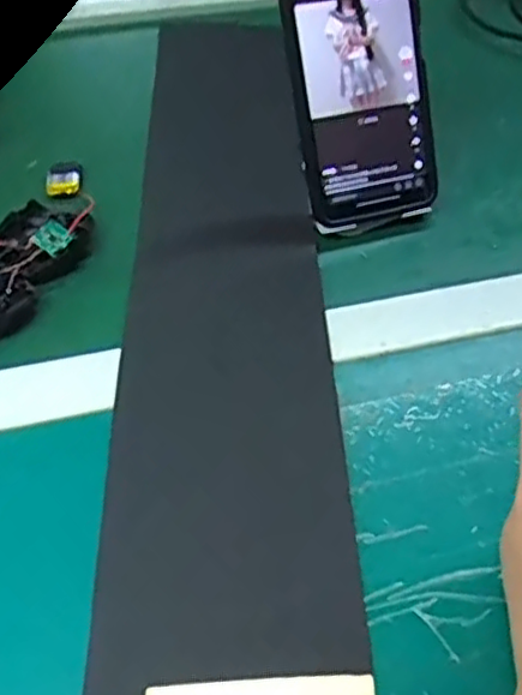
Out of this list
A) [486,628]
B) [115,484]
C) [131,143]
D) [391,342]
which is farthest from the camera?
[131,143]

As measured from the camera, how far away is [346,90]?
0.450 m

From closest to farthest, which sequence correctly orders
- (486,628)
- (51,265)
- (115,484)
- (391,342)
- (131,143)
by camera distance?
(486,628) → (115,484) → (391,342) → (51,265) → (131,143)

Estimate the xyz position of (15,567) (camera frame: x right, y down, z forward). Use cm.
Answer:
(-10.2, 9.1, 32.6)

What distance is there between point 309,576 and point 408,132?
28.0 centimetres

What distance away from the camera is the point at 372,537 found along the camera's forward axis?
0.331m

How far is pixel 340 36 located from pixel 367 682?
340 millimetres

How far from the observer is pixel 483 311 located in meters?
0.410

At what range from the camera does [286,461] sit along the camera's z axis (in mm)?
352

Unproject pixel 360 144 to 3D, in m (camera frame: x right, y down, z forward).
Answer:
(0.060, -0.122, 0.462)

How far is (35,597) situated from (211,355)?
14.1 centimetres

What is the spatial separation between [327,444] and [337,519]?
0.126 feet

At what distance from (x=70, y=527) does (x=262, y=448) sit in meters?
0.090

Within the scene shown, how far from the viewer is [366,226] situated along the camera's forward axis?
474 mm

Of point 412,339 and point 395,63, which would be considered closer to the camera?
point 412,339

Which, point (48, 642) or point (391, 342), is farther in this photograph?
point (391, 342)

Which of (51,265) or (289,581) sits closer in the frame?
(289,581)

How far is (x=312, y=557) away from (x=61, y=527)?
0.108m

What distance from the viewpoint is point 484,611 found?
12.06 inches

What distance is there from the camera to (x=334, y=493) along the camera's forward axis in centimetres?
34.6

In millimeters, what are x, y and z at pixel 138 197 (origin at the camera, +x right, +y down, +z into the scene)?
(-79, -97, 503)

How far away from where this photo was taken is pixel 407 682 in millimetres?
292

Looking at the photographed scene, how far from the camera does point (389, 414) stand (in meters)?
0.371
